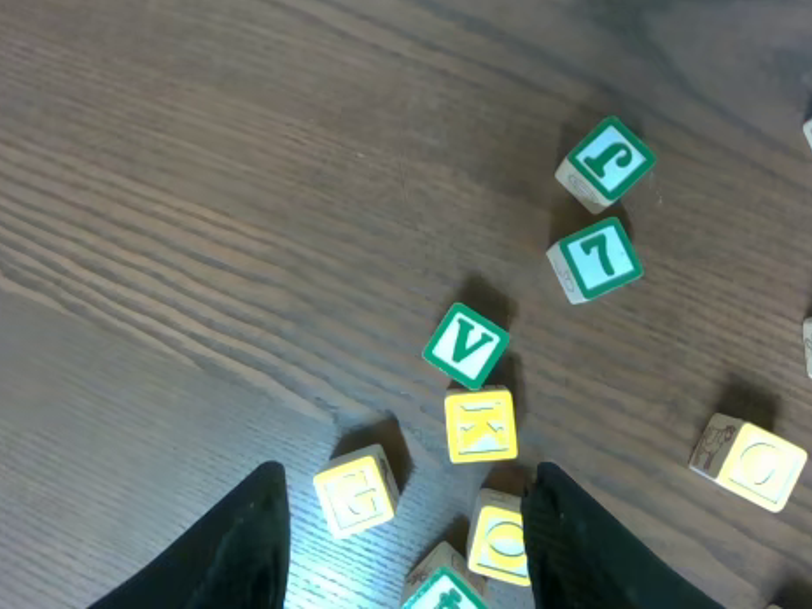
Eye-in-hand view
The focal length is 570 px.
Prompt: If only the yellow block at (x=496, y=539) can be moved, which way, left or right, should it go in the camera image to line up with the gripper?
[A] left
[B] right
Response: A

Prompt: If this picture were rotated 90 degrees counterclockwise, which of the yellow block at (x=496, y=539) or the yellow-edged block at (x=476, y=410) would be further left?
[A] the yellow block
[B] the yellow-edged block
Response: B

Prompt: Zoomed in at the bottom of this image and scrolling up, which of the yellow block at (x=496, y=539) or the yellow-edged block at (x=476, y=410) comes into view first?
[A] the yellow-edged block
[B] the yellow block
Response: B

